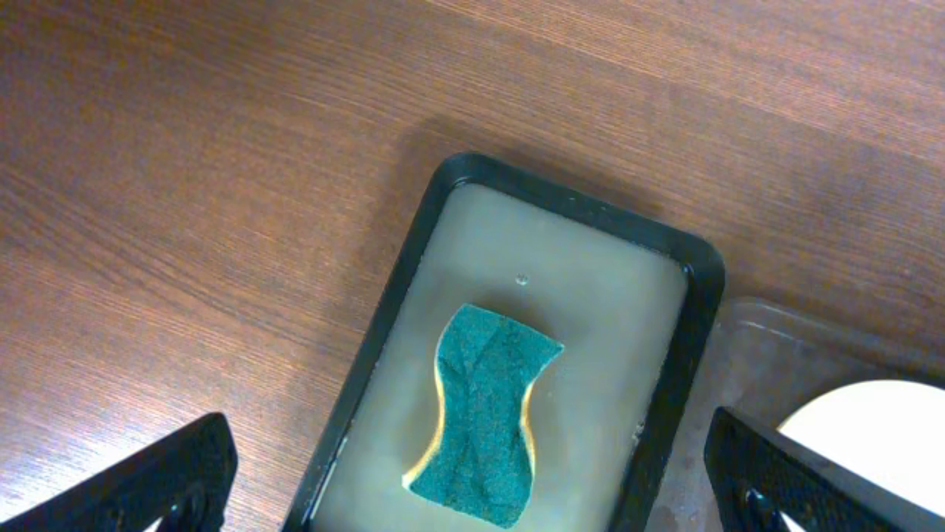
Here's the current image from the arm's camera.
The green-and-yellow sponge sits 7.8 inches from the gripper's fingertips.
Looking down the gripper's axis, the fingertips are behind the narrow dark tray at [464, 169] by 9.6 inches.
